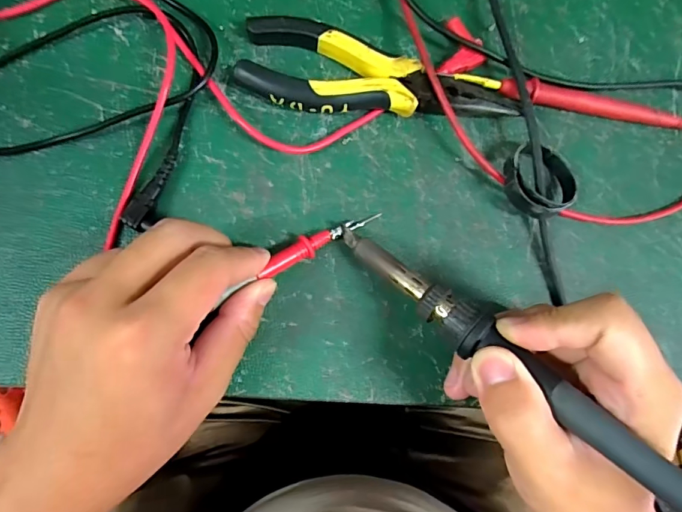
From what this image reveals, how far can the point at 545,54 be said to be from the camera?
0.277 metres

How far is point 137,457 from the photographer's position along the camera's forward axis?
17.3cm

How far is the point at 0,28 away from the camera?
23.7 centimetres

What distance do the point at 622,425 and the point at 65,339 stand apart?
21.4cm

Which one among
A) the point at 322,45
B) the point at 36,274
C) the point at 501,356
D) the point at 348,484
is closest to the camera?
the point at 501,356

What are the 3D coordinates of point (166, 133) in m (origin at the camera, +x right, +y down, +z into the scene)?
(-0.095, -0.066, 0.241)

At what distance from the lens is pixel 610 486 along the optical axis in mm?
179

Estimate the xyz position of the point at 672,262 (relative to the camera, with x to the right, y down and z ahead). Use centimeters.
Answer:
(19.6, 0.4, 26.8)

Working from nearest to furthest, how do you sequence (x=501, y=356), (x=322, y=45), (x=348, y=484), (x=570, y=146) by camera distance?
(x=501, y=356), (x=322, y=45), (x=570, y=146), (x=348, y=484)

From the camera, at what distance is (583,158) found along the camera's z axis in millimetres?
272

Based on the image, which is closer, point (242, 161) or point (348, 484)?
point (242, 161)

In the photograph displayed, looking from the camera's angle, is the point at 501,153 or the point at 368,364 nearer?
the point at 368,364

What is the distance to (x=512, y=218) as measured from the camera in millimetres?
259

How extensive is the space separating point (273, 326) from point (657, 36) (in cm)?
30.2

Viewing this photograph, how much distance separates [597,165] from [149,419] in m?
0.274

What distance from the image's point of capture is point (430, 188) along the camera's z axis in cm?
25.5

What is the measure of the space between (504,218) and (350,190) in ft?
0.296

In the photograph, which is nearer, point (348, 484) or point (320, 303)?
point (320, 303)

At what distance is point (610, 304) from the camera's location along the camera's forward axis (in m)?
0.170

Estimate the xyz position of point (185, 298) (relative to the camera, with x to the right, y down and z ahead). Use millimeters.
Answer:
(-60, 16, 169)

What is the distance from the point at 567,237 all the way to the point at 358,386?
0.482ft

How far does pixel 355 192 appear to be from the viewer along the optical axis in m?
0.250

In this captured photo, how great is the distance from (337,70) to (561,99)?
129mm
